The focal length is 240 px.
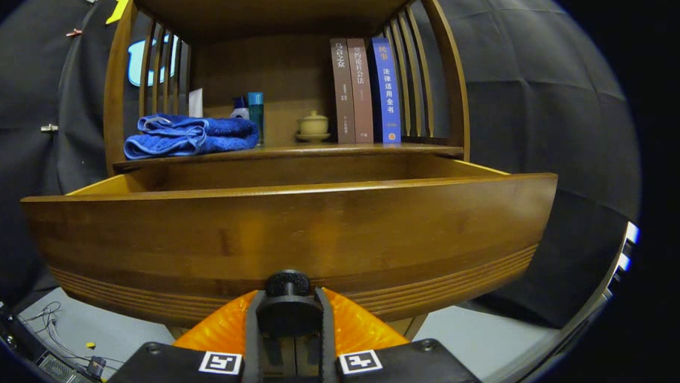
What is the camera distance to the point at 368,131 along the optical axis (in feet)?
1.576

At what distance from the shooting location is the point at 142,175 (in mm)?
282

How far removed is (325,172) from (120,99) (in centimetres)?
35.7

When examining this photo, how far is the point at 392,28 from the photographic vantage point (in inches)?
17.65

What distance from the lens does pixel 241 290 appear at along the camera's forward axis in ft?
0.441

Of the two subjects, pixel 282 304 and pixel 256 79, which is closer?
pixel 282 304

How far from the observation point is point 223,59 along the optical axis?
512 mm

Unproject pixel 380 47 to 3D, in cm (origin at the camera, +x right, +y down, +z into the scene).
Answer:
(10.1, -34.1, 42.2)

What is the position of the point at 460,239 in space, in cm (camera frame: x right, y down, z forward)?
(9.1, 3.9, 16.1)

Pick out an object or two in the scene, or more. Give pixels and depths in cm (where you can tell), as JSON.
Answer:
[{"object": "countertop", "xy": [332, 151], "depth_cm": 29.0}, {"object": "drawer", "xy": [124, 182], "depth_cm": 23.8}, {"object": "small lidded cup", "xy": [313, 125], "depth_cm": 52.2}, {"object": "teal bottle", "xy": [256, 116]}, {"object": "folded blue towel", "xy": [190, 135], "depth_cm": 27.0}, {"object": "dark round knob", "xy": [288, 283], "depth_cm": 12.8}]

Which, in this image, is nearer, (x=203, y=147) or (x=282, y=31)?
(x=203, y=147)

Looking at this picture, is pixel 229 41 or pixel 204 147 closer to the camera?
pixel 204 147

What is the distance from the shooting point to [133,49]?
1.954 feet

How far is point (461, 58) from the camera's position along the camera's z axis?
758mm

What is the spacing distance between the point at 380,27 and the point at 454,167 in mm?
501

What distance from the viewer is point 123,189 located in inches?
9.20

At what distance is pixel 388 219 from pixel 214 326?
0.115 m

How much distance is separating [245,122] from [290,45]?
0.368 m
